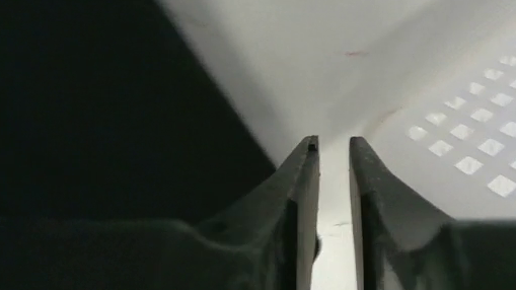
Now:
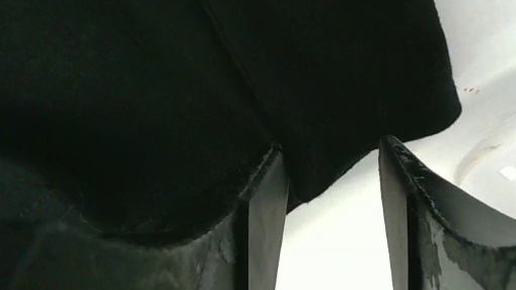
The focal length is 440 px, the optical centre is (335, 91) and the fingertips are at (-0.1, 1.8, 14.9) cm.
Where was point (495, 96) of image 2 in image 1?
[384, 58]
